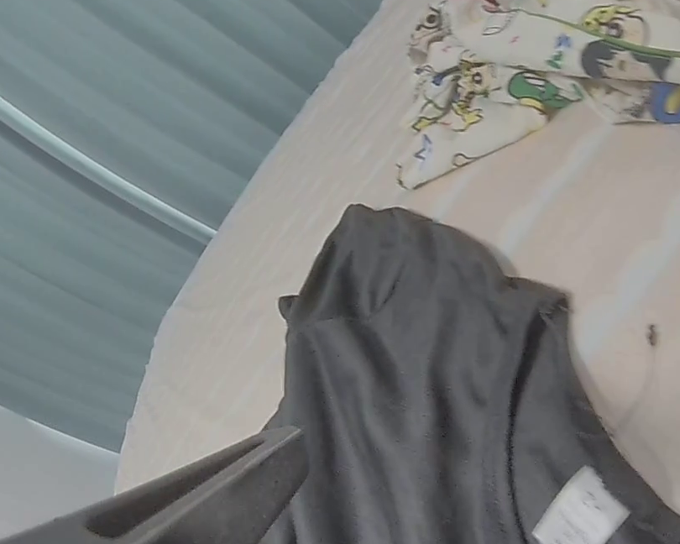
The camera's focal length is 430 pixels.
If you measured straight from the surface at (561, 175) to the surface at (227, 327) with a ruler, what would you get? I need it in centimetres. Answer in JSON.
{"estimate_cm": 54.6}
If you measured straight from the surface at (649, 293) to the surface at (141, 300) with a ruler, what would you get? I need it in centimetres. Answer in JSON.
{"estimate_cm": 198.9}
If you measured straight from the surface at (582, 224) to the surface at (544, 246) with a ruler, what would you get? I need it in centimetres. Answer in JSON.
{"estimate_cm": 2.2}
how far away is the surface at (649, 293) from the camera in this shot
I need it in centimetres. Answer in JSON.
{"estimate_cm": 13.3}
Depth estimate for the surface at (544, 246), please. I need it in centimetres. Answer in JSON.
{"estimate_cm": 19.0}
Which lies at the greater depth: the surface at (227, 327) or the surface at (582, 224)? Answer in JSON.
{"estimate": "surface at (227, 327)"}
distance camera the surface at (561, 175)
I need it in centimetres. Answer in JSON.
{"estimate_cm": 19.9}
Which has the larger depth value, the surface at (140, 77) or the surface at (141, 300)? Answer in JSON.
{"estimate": "surface at (141, 300)"}
